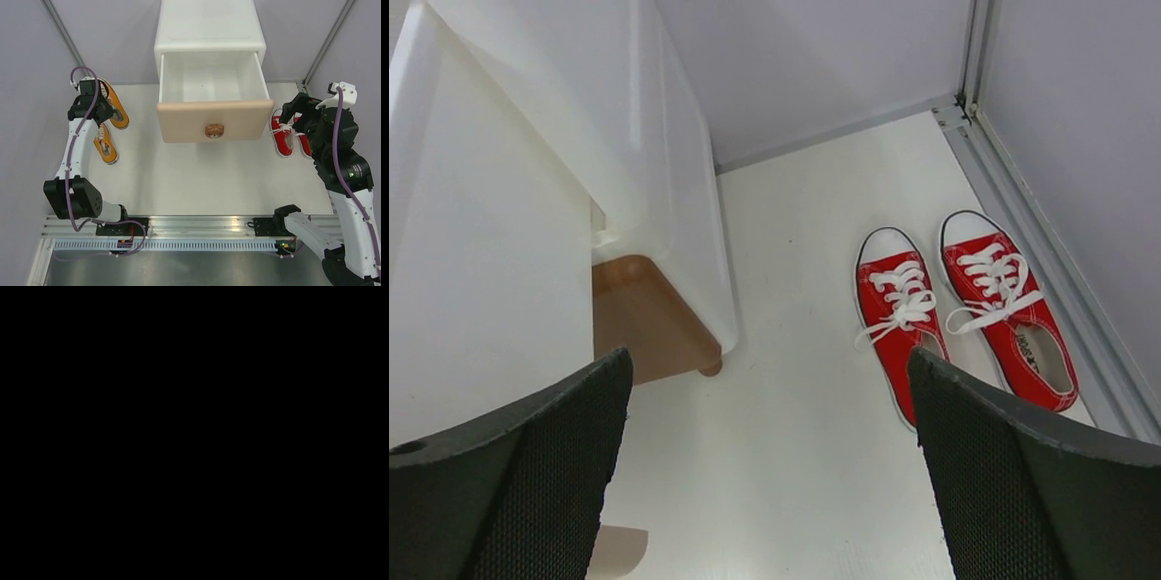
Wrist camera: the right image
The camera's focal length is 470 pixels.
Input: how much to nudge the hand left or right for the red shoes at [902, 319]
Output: Probably 13.7 centimeters to the right.
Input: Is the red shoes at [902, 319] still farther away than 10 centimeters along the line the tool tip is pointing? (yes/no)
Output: yes
